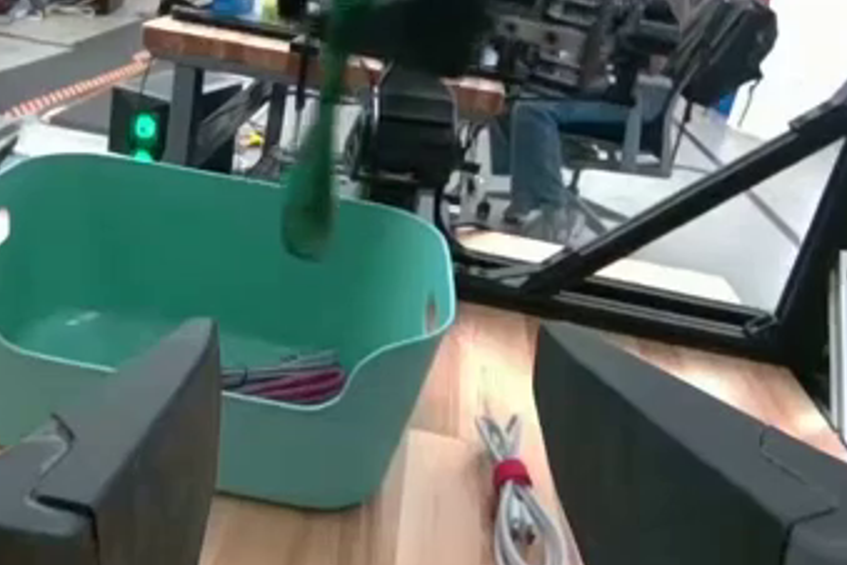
fingers-to-bin at column 321, row 446 vertical offset, tool frame: 19 centimeters down
L/R of the bin at column 321, row 446 w.r.t. gripper: left
range to the bin at column 321, row 446: 41 centimeters
